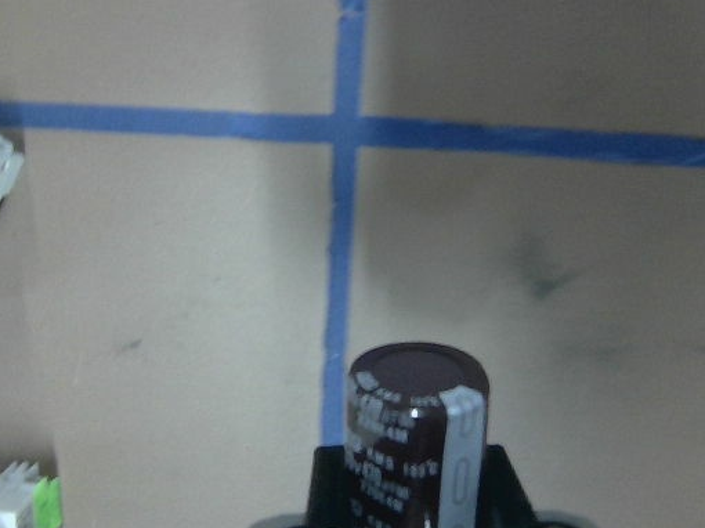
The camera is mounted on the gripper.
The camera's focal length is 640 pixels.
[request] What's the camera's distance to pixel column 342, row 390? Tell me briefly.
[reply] Roughly 0.262 m from the viewpoint.
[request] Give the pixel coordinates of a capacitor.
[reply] column 416, row 455
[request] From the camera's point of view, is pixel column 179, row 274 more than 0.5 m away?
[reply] Nope.
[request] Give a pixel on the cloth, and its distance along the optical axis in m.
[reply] I can't tell, because I don't see any cloth.
